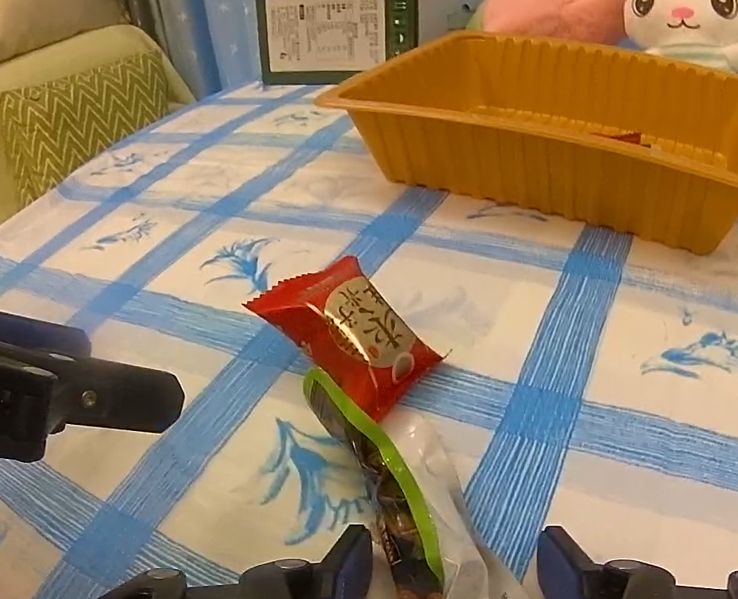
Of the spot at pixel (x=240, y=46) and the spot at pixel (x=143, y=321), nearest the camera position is the spot at pixel (x=143, y=321).
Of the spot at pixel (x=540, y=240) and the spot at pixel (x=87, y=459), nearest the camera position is the spot at pixel (x=87, y=459).
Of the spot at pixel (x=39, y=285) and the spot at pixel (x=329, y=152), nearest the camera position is the spot at pixel (x=39, y=285).
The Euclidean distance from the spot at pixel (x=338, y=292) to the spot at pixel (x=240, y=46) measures 1304 mm.
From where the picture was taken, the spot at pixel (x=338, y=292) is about 212 mm away.
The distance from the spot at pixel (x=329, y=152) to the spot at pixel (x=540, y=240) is 198 mm.
